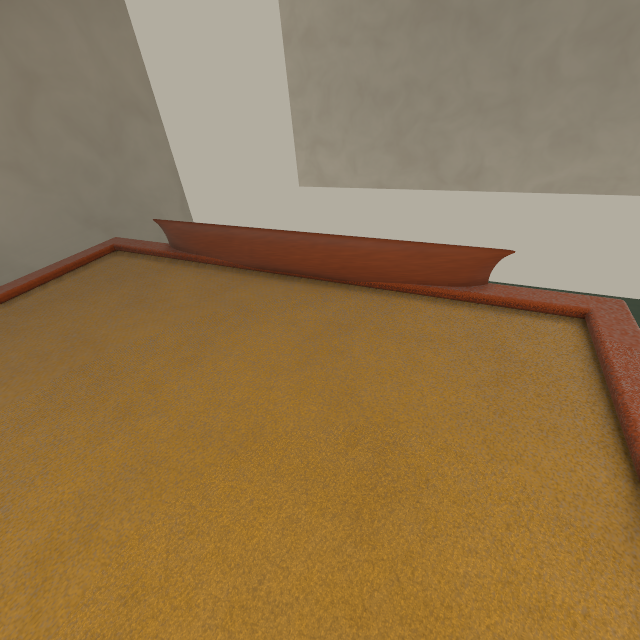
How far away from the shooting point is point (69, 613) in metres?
0.499

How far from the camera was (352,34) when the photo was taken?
377.7 cm

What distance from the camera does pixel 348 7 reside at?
365.6 cm

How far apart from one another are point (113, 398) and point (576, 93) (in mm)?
4740

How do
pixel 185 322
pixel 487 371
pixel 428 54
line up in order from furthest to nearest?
pixel 428 54, pixel 185 322, pixel 487 371

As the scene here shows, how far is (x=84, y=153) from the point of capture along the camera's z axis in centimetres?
221.3

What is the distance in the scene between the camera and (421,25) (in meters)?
3.491

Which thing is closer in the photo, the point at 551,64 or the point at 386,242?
the point at 386,242

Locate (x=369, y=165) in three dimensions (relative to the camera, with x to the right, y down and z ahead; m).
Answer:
(0.694, -2.166, 4.513)

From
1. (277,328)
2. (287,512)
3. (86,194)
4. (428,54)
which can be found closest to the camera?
(287,512)

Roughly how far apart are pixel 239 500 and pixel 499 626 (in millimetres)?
446

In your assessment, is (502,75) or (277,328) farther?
(502,75)

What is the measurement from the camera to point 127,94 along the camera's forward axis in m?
2.400

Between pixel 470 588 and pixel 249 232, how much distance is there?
1.299 m

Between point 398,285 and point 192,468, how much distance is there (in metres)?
0.854

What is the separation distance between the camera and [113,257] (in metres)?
1.685

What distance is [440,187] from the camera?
430.1 centimetres

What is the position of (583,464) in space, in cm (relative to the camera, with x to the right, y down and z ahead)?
(50.9, 27.9, 62.2)

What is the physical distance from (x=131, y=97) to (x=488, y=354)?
3.015 metres

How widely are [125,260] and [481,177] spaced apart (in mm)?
4139

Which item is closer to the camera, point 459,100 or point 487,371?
point 487,371

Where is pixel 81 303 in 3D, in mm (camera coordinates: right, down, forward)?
(-968, -67, 1307)

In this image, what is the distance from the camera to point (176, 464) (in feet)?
2.266
